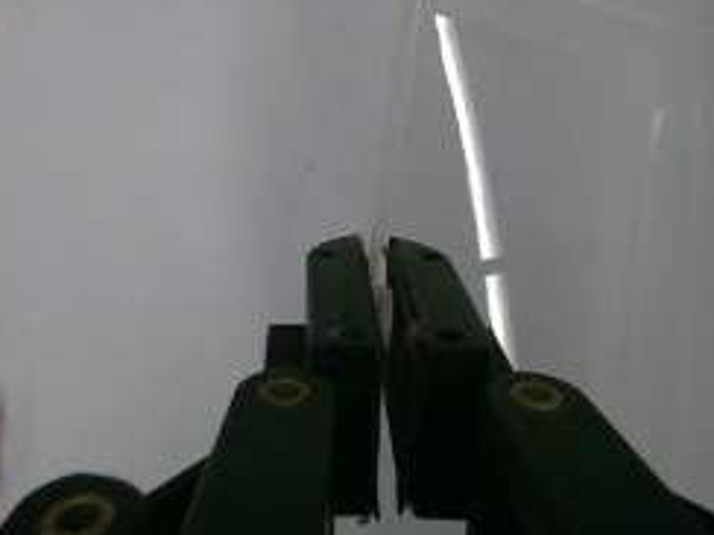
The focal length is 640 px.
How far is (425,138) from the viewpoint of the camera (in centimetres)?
10.8

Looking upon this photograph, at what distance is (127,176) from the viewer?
0.488 ft

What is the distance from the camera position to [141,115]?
15.2 cm

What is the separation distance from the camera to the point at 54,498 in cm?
4.5

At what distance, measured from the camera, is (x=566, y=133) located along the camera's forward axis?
11.3cm

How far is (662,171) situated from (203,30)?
0.112m

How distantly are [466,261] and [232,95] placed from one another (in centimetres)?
8.3

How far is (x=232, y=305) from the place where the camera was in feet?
0.484

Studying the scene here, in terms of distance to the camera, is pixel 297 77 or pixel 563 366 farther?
pixel 297 77

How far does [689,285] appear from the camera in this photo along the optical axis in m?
0.115

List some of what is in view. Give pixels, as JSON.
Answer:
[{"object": "wall", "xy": [378, 226]}]

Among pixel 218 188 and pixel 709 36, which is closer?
pixel 709 36

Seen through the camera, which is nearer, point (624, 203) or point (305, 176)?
point (624, 203)

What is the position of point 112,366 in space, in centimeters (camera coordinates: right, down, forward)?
(-5.5, 2.2, 14.0)

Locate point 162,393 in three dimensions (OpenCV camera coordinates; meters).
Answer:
(-0.044, 0.028, 0.141)

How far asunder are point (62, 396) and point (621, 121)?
0.415ft

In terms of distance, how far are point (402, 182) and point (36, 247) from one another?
89mm

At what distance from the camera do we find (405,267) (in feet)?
0.249
